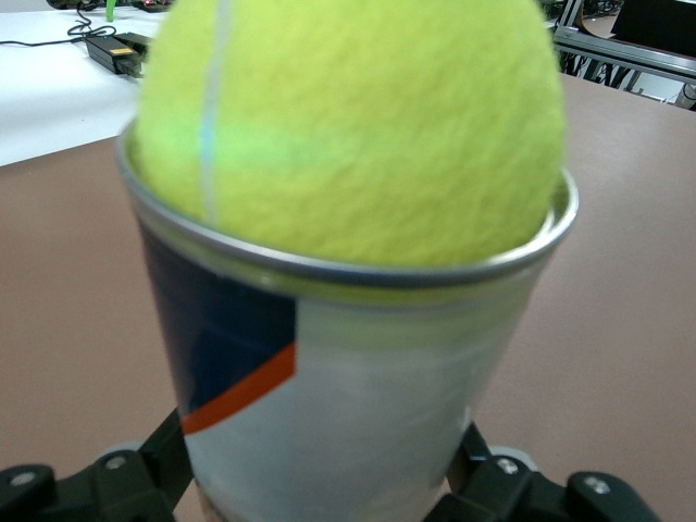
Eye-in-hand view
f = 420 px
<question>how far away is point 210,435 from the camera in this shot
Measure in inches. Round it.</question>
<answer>Around 4 inches.</answer>
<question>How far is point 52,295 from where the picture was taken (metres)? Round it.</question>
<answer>Around 0.31 metres.</answer>
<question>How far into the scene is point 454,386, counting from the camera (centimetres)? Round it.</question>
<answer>Around 9 centimetres.</answer>
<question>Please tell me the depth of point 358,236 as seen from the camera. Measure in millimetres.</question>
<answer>Around 67 millimetres.</answer>
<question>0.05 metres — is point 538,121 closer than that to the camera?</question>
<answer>No.</answer>
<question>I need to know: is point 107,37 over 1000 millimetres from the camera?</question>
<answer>No.</answer>
